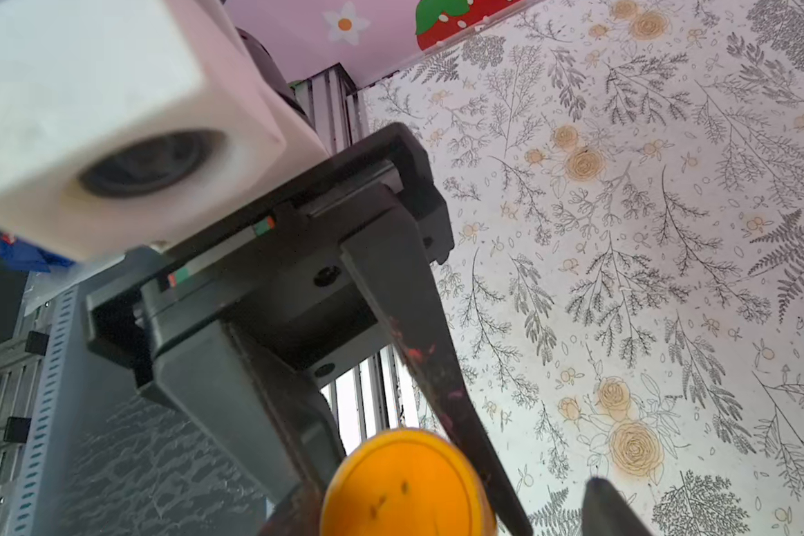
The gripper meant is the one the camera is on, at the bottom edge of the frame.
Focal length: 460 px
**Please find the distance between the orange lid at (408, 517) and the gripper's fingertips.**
~1.4 centimetres

